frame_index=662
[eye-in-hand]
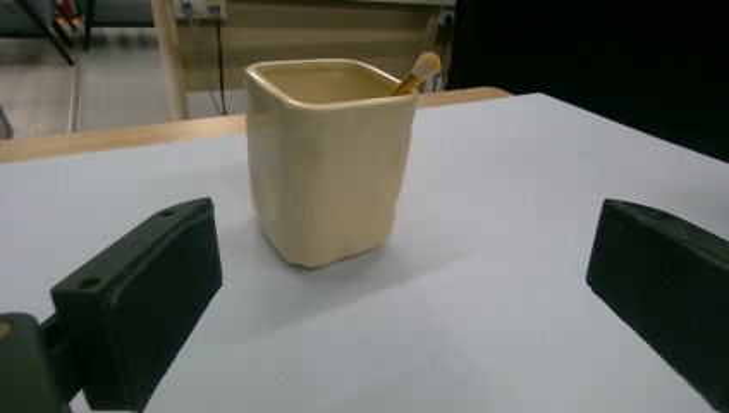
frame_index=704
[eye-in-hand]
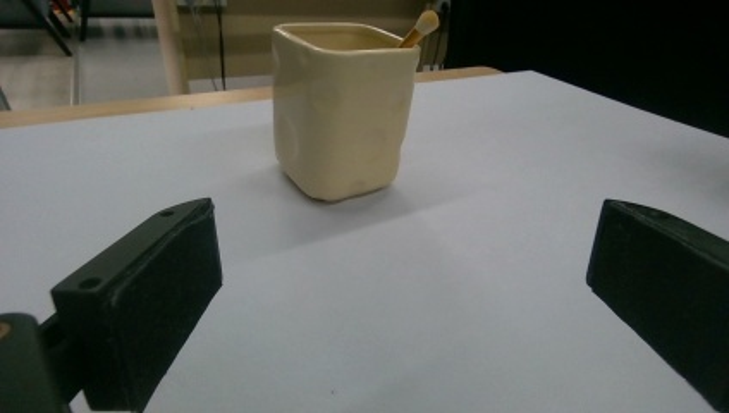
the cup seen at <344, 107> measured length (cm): 13.7
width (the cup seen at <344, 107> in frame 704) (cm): 9.8
